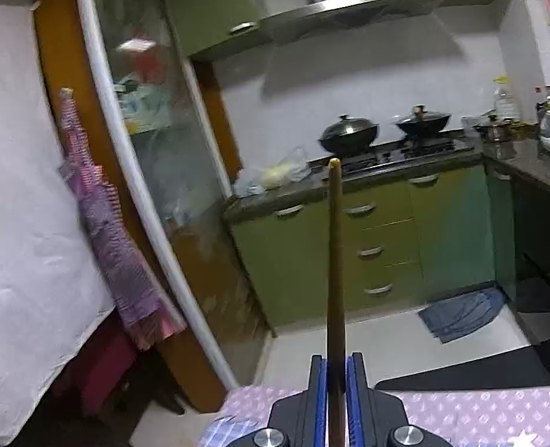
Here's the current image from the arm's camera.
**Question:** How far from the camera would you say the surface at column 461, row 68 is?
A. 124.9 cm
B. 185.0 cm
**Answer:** B

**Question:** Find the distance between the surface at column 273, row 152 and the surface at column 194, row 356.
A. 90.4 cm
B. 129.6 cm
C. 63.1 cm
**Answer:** B

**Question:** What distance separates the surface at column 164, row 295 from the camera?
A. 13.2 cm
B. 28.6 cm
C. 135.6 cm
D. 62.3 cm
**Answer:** C

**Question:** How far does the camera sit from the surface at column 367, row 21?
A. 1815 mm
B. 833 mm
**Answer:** A

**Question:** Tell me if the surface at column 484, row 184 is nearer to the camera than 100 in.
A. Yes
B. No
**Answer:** A

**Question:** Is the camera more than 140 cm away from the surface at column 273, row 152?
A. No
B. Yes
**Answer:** B

